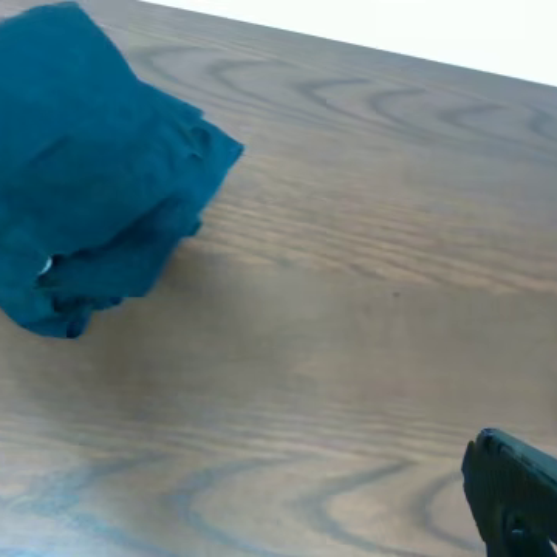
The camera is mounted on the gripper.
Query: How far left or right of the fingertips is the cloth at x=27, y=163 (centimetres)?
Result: Approximately 16.6 cm left.
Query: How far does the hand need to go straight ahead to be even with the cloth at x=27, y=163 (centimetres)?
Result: 33.5 cm in the pointing direction.
